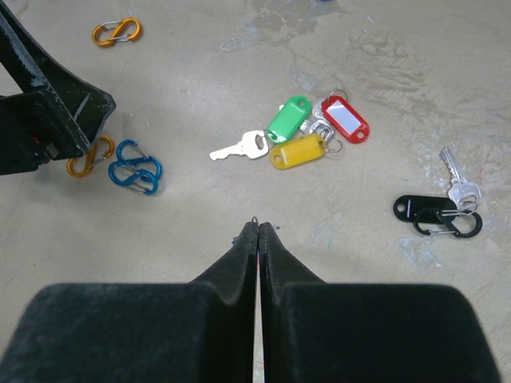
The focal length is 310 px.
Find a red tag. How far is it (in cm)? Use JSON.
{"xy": [339, 113], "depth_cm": 27.0}
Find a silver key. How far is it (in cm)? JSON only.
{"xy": [247, 147], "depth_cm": 28.0}
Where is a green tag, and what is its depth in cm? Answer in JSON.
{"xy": [297, 108], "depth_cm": 27.5}
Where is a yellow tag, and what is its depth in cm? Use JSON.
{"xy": [304, 149], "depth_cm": 26.9}
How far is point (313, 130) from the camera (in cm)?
27.4
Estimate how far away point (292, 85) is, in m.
0.28
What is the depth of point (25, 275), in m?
0.29
